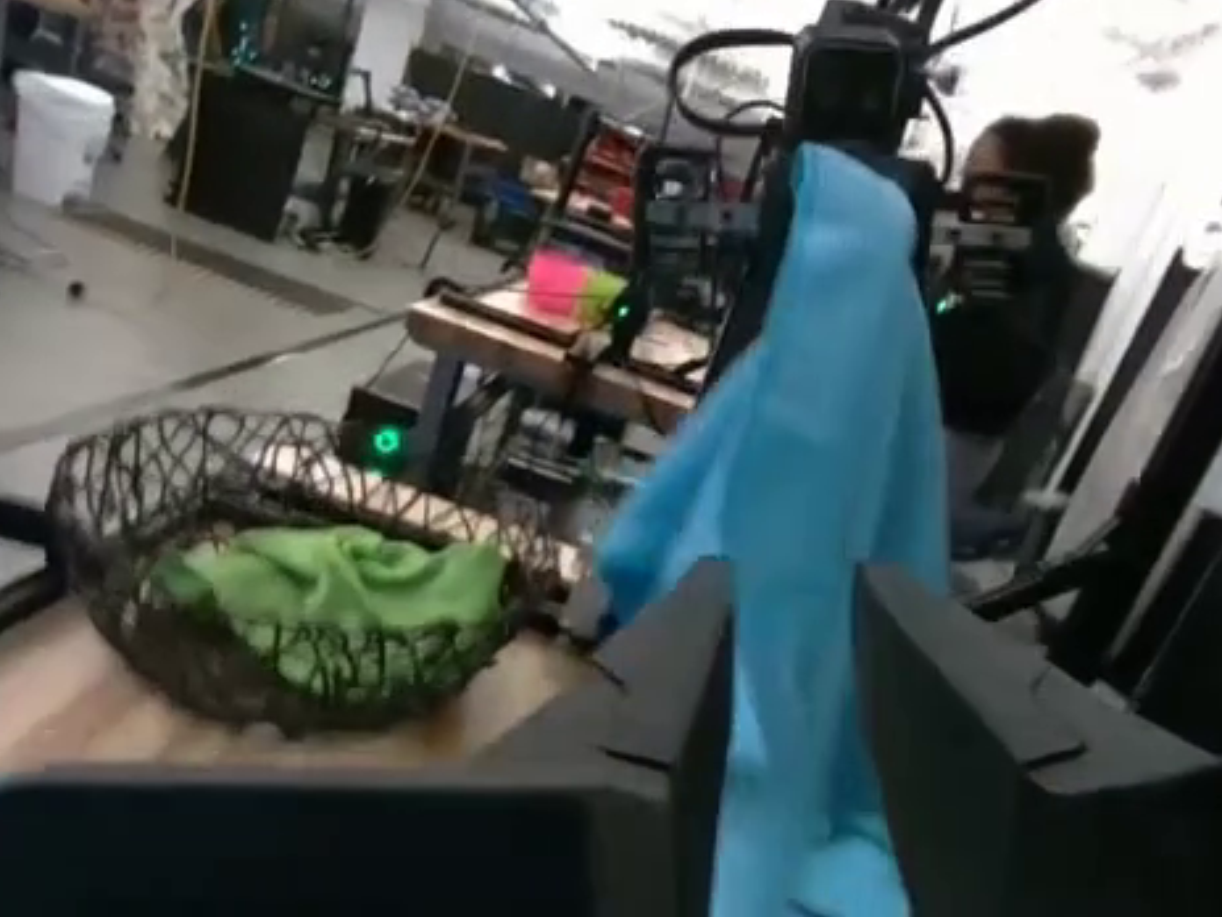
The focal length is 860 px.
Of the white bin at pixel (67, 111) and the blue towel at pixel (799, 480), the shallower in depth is the blue towel.
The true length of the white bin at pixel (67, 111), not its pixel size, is 0.61 meters.
